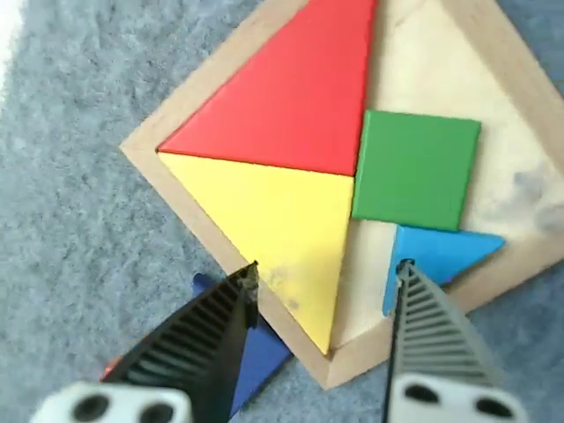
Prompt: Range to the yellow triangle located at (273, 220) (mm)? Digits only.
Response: 141

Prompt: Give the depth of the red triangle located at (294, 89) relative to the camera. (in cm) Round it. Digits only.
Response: 13

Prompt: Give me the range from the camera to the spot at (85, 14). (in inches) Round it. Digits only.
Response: 6

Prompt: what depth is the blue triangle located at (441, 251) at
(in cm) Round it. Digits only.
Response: 14

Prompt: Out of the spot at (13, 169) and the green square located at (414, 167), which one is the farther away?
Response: spot at (13, 169)

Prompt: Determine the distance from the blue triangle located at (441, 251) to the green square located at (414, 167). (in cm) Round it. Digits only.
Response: 3

